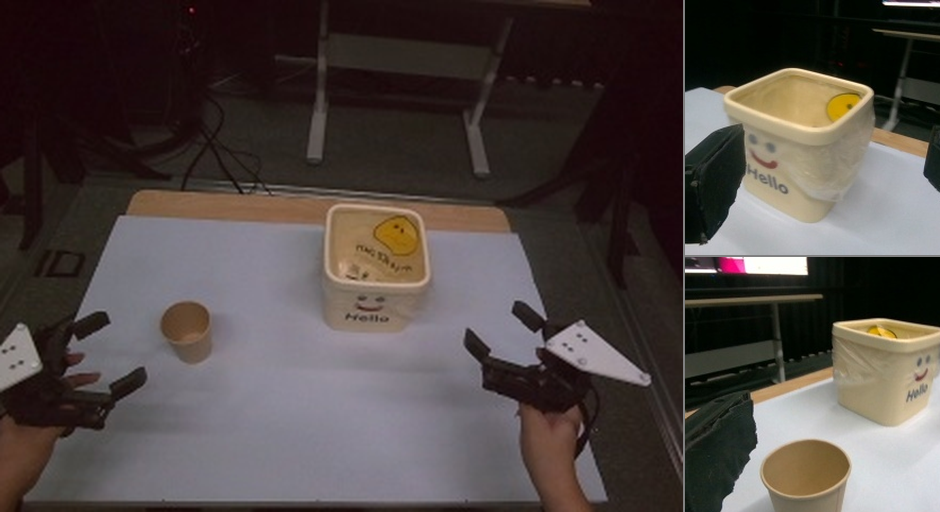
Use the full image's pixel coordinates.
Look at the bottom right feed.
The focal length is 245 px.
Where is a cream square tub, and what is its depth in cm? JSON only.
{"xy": [888, 368], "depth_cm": 36.8}
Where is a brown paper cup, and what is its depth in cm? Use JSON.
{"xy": [806, 486], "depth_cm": 25.7}
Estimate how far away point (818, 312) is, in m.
2.657
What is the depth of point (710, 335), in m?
1.854
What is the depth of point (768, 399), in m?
0.494
